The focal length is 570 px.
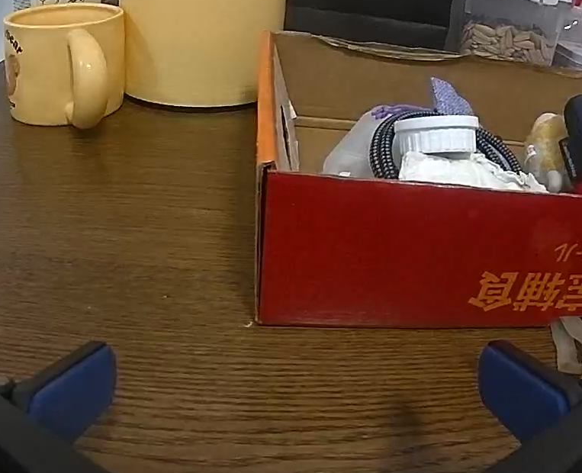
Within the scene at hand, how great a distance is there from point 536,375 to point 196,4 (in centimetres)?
36.9

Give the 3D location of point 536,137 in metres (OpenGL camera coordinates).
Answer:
(0.156, 0.062, -0.336)

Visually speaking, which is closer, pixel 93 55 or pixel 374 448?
pixel 374 448

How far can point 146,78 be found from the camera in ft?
1.40

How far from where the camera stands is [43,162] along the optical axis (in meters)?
0.34

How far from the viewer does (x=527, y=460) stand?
0.231ft

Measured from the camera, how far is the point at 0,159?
1.116 feet

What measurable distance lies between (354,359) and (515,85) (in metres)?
0.29

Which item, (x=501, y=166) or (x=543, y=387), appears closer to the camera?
(x=543, y=387)

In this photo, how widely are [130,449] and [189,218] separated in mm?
148

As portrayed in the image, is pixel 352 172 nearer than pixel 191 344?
No

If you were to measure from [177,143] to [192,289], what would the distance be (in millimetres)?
162

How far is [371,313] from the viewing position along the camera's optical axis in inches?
9.00

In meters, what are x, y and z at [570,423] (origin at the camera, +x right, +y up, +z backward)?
(0.044, -0.030, -0.078)

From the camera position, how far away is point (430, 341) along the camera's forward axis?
0.23m

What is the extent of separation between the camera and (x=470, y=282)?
0.22 meters

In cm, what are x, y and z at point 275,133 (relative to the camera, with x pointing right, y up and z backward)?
(-0.6, 4.1, -22.8)

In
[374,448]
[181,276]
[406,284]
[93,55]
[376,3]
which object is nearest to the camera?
[374,448]

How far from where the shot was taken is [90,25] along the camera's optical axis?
36.2 cm

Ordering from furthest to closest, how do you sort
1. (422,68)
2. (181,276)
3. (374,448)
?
(422,68) > (181,276) > (374,448)

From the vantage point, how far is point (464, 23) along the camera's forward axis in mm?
547

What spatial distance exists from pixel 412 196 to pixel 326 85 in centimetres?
23.0

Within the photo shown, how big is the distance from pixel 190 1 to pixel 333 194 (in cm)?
26.8
